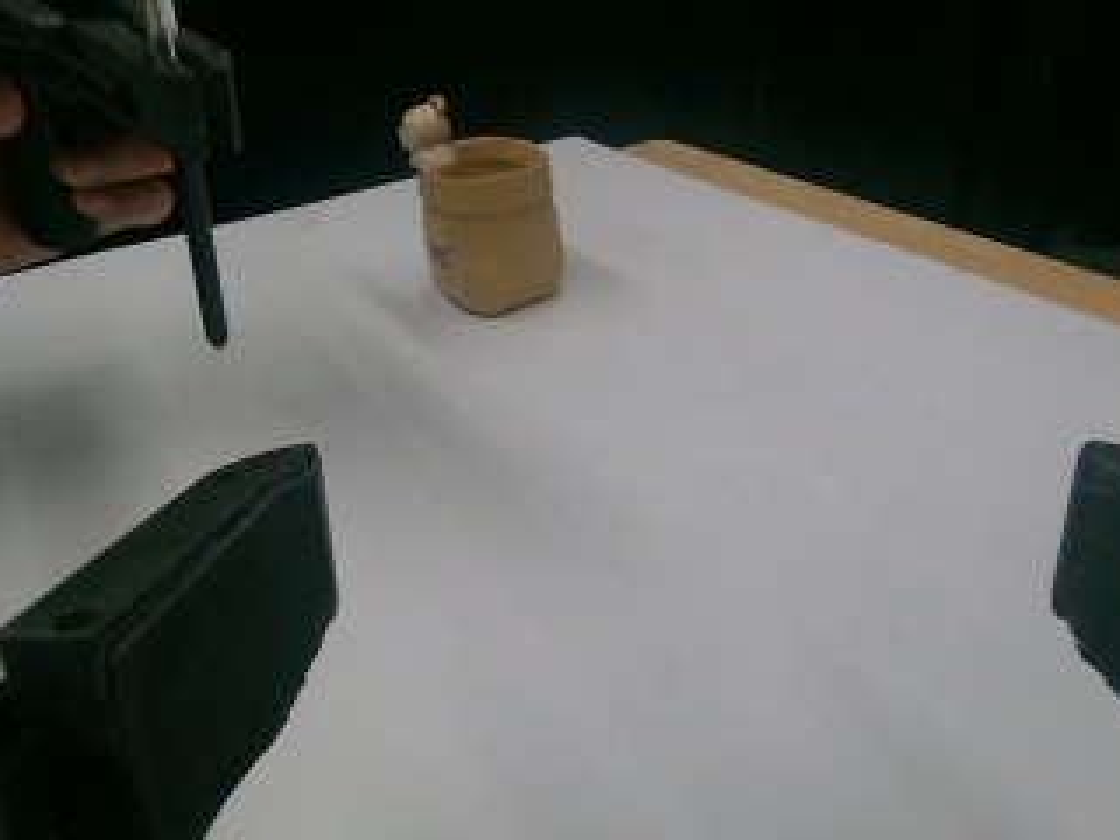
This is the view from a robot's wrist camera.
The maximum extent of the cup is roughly 10.5 centimetres.
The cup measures 6.9 centimetres across.
